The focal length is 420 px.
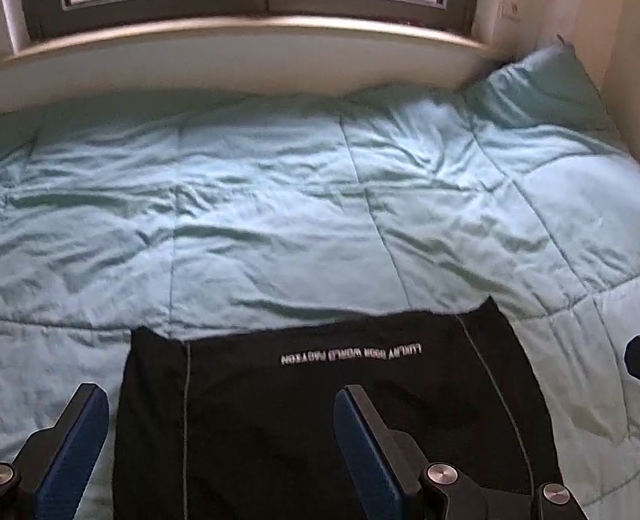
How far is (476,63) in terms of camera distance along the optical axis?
100.2cm

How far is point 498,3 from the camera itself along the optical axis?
888mm

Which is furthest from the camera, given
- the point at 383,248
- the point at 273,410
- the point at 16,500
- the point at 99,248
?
the point at 383,248

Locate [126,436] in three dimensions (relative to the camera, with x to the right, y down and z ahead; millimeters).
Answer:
(-191, 183, 366)

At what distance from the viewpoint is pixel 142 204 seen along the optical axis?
68.3cm

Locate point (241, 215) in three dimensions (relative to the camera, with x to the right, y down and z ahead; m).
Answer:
(-0.134, -0.076, 0.707)

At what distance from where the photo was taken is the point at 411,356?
472mm

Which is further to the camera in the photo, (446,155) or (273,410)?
(446,155)

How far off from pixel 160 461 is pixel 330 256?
1.384ft

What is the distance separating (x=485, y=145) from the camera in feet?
3.096

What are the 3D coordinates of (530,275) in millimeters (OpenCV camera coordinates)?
(390, 24, 695)

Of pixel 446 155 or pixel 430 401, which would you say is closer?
pixel 430 401

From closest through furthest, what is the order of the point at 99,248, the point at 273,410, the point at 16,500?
the point at 16,500 → the point at 273,410 → the point at 99,248

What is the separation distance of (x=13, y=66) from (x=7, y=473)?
102.9cm

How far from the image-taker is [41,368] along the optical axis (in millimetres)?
451

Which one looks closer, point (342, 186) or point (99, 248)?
point (99, 248)

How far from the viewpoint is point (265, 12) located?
0.898 m

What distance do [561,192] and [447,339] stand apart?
0.485 metres

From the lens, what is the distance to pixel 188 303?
576 mm

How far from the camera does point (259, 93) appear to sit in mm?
955

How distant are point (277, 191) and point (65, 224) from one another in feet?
1.283

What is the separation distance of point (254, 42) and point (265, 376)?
754mm

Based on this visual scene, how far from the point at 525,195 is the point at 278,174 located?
1.713 feet
